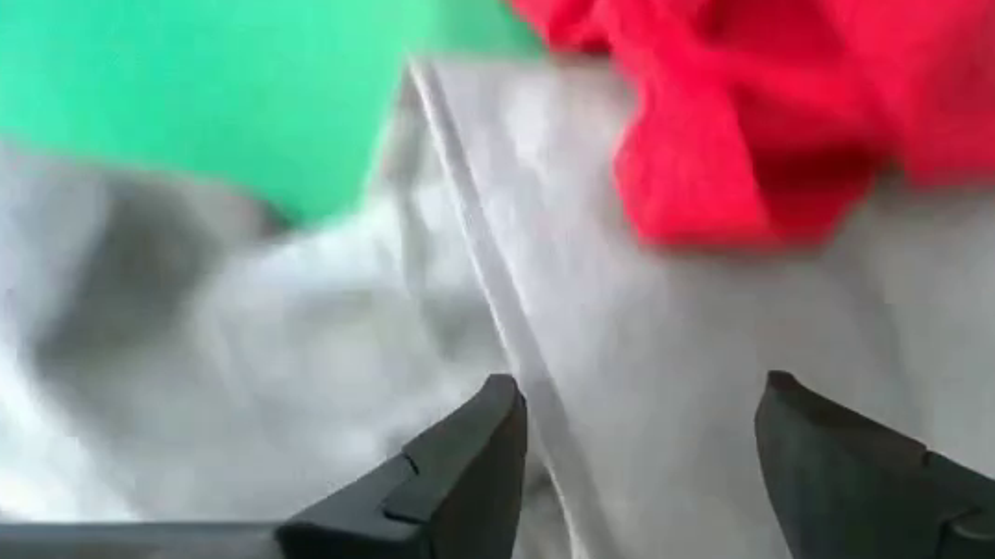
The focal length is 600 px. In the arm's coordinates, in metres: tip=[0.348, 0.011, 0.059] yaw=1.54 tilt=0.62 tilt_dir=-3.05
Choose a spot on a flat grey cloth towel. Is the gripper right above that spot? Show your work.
Flat grey cloth towel: at (598, 424)
Going straight down, the gripper lands at: (639, 417)
Error right in the image ≈ -0.009 m
Error up in the image ≈ -0.001 m
Image right, in the arm's axes = (cos(yaw), sin(yaw)) = (cos(1.54), sin(1.54)) = (0.031, 1.000)
Image up, in the arm's axes = (-sin(yaw), cos(yaw)) = (-1.000, 0.031)
Move = error right × image right + error up × image up = -0.009 × (0.031, 1.000) + (-0.001) × (-1.000, 0.031) = (0.001, -0.009) m
Target = tip + move = (0.348, 0.011) + (0.001, -0.009) = (0.349, 0.002) m
Length of the move = √(0.001² + (-0.009)²) = 0.009 m
Lined up (within 0.02 m)? 0.009 < 0.02, so yes
